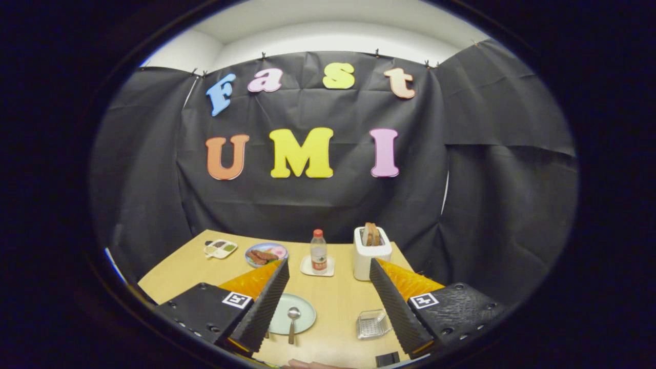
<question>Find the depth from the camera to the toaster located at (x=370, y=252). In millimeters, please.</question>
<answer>476 millimeters.</answer>
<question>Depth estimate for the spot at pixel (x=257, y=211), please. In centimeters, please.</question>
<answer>88.4 centimeters.</answer>
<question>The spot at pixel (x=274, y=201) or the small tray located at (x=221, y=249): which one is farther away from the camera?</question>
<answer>The spot at pixel (x=274, y=201).</answer>
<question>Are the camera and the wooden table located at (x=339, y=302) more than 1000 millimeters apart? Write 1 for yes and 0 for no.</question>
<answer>0</answer>
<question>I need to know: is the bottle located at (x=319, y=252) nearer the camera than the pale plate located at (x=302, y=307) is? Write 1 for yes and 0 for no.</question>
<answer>0</answer>
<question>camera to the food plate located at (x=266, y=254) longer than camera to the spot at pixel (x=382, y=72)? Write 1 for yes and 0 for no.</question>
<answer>0</answer>
